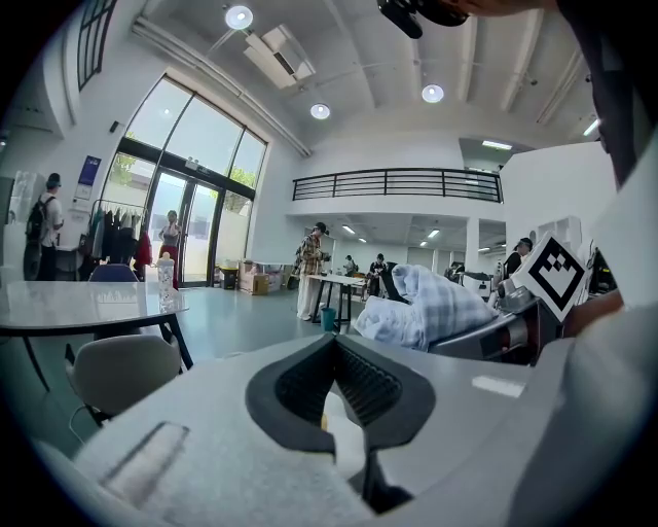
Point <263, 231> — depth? 398.6 cm
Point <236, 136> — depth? 299.1 cm
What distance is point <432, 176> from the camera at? 306.6 cm
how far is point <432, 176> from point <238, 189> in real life 473.1 cm
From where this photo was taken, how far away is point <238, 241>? 360.3 cm
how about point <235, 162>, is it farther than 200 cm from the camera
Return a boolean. true
